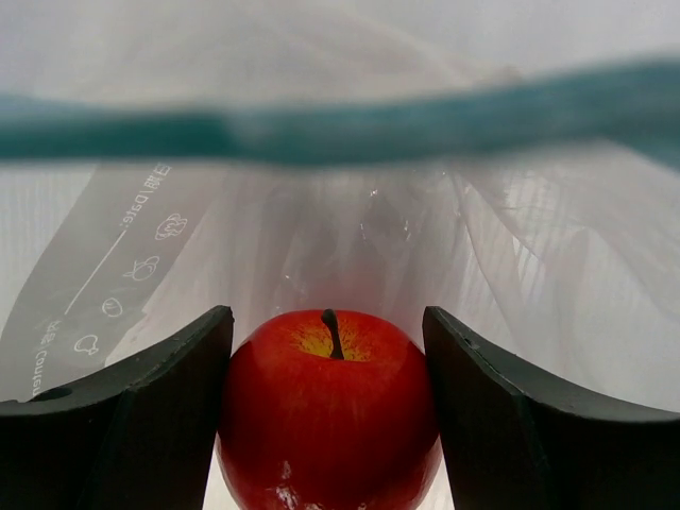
the point at (x=215, y=17) z distance from camera - 155 millimetres
the red ball at (x=329, y=414) distance from viewpoint - 105 millimetres
the point at (x=474, y=135) to the red ball at (x=329, y=414) straight line - 112 millimetres
distant one of the point at (x=655, y=86), the point at (x=446, y=337) - the point at (x=655, y=86)
